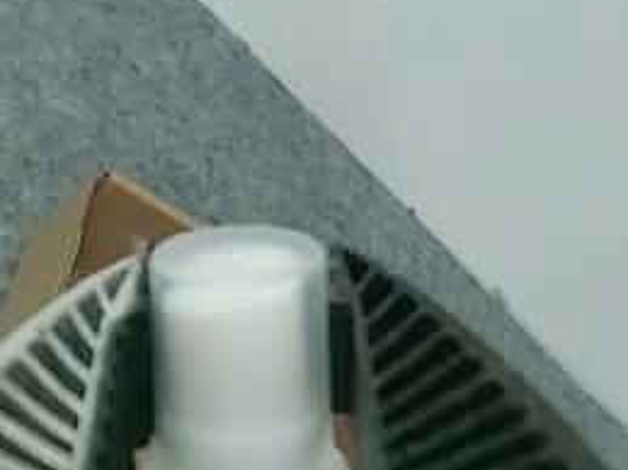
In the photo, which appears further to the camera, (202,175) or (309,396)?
(202,175)

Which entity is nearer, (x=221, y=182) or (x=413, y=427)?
(x=413, y=427)

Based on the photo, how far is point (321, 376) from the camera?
128mm

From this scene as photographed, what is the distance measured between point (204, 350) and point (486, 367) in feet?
0.106

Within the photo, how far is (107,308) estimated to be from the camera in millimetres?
124

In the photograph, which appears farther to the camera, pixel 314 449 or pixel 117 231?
pixel 117 231

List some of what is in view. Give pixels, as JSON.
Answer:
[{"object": "cardboard box", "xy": [73, 258]}]

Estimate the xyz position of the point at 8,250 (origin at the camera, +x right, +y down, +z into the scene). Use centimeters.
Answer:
(-10.0, 0.5, 35.9)

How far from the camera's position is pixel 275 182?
45.6 cm

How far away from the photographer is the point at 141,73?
0.429 meters

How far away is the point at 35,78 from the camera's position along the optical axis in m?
0.394

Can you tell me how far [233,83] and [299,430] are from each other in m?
0.349

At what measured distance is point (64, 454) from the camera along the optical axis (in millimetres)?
101

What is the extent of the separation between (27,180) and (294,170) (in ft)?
0.425

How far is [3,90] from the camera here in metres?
0.383

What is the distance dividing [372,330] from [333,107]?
1.370ft

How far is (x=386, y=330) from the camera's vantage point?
0.386 ft

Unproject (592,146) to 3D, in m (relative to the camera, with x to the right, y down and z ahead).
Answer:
(0.128, -0.041, 0.503)
